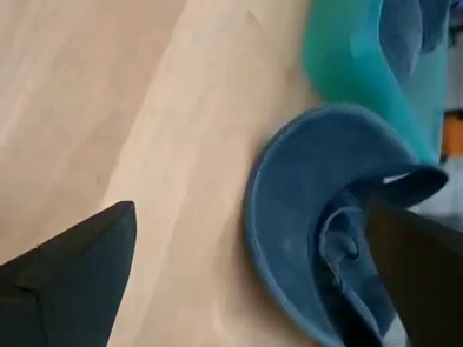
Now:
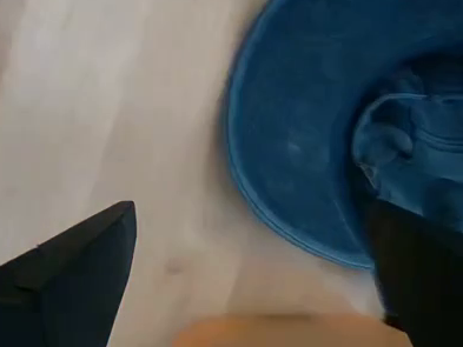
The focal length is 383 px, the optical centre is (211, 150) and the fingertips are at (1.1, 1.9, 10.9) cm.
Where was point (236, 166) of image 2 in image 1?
[260, 253]
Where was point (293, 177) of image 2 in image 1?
[290, 268]
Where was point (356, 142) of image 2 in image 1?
[321, 244]
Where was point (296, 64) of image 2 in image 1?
[288, 181]
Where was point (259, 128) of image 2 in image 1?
[269, 227]
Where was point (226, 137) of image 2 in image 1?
[249, 229]
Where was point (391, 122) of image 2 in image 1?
[343, 231]
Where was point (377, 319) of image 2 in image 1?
out of view
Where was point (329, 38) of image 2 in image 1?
[308, 165]
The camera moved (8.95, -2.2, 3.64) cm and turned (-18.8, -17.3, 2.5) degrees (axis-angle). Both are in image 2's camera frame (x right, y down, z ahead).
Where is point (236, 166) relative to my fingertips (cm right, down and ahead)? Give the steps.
Match in image 1: (260, 253)
Lens distortion: small
Corrected for the turn = (260, 253) rotated by (18.8, 17.3, -2.5) degrees = (385, 122)
Shift in x = 385 − 236 = 149 px
Pixels from centre = 385 − 211 = 174 px
Depth = (focal length × move right − pixels from centre × move ahead) ÷ shift = (383 × 8.95 − 174 × 3.64) ÷ 149 = (3427.85 − 633.36) ÷ 149 = 2794.49 ÷ 149 = 18.8 cm
Right of the camera = (x − centre x) × depth ÷ focal length = (236 − 211) × 18.8 ÷ 383 = 1.2 cm
Down from the camera = (y − centre y) × depth ÷ focal length = (166 − 150) × 18.8 ÷ 383 = 0.8 cm
From the fingertips = (right, down, depth) − fingertips = (1.2, 0.8, 18.8) − (1.1, 1.9, 10.9) = (0.1, -1.1, 7.9) cm
Between the fingers? no
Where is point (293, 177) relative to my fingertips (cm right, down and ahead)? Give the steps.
Match in image 1: (290, 268)
Lens distortion: small
Corrected for the turn = (290, 268) rotated by (18.8, 17.3, -2.5) degrees = (420, 137)
Shift in x = 420 − 293 = 127 px
Pixels from centre = 420 − 211 = 209 px
Depth = (focal length × move right − pixels from centre × move ahead) ÷ shift = (383 × 8.95 − 209 × 3.64) ÷ 127 = (3427.85 − 760.76) ÷ 127 = 2667.09 ÷ 127 = 21.0 cm
Right of the camera = (x − centre x) × depth ÷ focal length = (293 − 211) × 21.0 ÷ 383 = 4.5 cm
Down from the camera = (y − centre y) × depth ÷ focal length = (177 − 150) × 21.0 ÷ 383 = 1.5 cm
From the fingertips = (right, down, depth) − fingertips = (4.5, 1.5, 21.0) − (1.1, 1.9, 10.9) = (3.4, -0.4, 10.1) cm
Between the fingers? no
